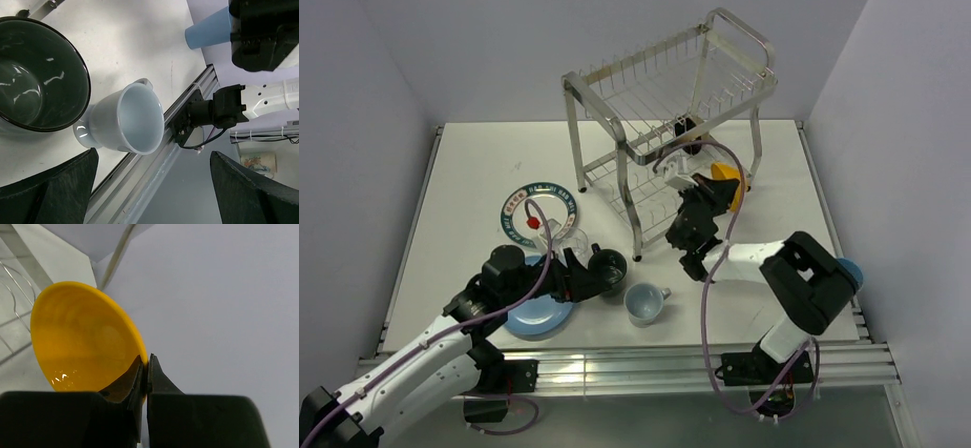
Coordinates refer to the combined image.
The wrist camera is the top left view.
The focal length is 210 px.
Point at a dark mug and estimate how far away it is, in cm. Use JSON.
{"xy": [34, 80], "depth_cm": 23.0}
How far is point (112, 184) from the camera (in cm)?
32.3
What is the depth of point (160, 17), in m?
0.486
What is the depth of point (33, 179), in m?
0.090
